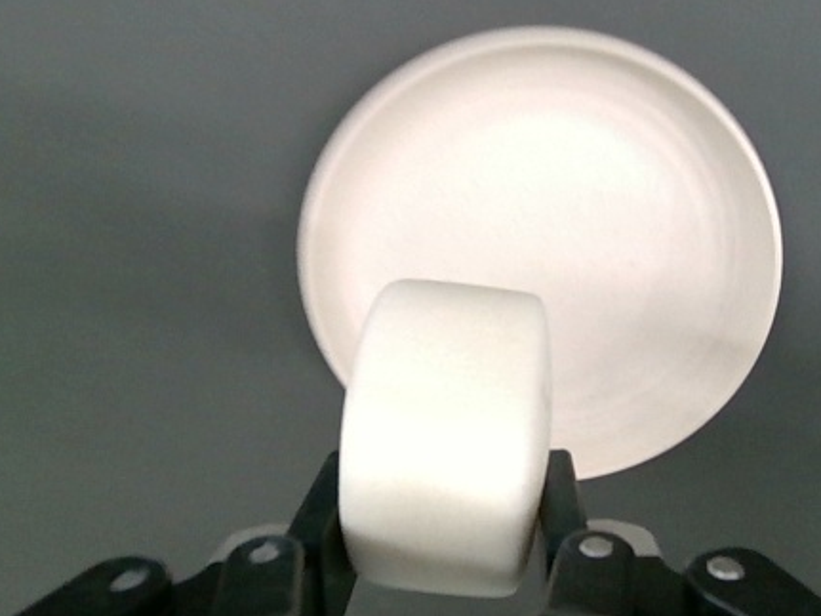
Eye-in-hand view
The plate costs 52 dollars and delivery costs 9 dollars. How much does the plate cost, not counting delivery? 52 dollars
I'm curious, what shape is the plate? The plate is round.
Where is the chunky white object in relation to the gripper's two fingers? Between them
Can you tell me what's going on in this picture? A black gripper holds a chunky, smooth white object in front of a pale plate on a plain grey surface.
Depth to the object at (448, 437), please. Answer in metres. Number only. 0.131
